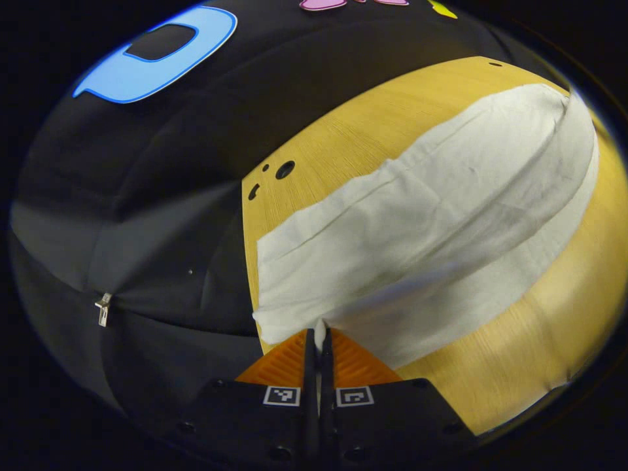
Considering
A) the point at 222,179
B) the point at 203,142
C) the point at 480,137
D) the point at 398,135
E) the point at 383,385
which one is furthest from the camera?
the point at 222,179

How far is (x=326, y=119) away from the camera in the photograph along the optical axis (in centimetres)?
49.8

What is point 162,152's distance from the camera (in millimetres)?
350

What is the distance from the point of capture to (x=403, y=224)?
0.713 feet

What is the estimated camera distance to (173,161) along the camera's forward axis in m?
0.395

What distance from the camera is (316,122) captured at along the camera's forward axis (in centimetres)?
52.2

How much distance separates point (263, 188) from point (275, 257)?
23.8 cm

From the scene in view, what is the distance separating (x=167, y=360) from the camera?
1.193 feet

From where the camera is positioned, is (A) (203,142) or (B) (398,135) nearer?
(B) (398,135)

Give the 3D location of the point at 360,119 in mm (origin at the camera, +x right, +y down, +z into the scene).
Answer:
(103, -299, 399)

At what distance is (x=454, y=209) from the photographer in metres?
0.181

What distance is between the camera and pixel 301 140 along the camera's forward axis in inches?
19.89

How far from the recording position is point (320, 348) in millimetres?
110

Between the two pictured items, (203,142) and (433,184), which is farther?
(203,142)

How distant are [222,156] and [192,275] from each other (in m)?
0.386

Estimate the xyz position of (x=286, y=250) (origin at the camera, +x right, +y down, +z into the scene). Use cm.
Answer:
(-4.2, 2.6, 31.8)

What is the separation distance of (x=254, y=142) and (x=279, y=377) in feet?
1.877

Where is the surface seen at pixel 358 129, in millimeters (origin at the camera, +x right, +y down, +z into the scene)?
(91, -255, 383)

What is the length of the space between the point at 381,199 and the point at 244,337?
58.4 cm

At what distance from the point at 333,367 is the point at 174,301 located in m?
0.577

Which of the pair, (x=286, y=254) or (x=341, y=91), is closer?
(x=286, y=254)

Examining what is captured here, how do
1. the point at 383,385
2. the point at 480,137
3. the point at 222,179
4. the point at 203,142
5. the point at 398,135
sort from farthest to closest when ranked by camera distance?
the point at 222,179 → the point at 203,142 → the point at 398,135 → the point at 480,137 → the point at 383,385

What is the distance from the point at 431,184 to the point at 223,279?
595 mm
